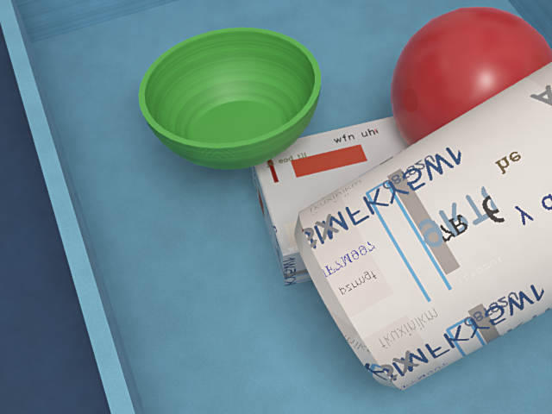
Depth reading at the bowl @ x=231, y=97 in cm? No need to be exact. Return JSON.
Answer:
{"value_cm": 46}
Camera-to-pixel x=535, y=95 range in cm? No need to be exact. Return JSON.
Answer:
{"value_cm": 33}
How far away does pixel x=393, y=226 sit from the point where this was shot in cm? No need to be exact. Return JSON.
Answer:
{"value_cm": 33}
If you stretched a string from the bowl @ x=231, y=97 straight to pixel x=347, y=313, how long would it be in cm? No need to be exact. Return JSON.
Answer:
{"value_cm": 18}
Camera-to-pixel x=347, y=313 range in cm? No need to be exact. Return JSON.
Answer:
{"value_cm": 33}
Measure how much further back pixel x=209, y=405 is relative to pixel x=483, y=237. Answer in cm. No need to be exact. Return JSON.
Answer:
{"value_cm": 8}
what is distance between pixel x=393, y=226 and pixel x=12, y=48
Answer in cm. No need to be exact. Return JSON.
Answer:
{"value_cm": 22}
